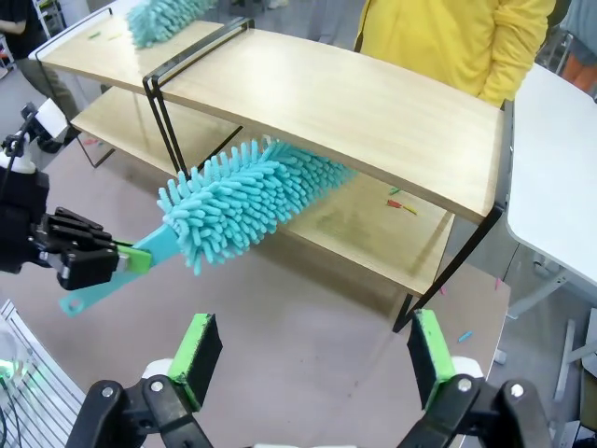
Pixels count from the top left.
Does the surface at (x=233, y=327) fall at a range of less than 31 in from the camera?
yes
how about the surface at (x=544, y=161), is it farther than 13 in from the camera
yes
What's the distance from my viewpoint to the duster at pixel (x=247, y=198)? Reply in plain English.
The duster at pixel (x=247, y=198) is at a depth of 14 in.
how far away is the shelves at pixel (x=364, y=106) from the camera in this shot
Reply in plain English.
Looking through the camera, the shelves at pixel (x=364, y=106) is about 14 in away.
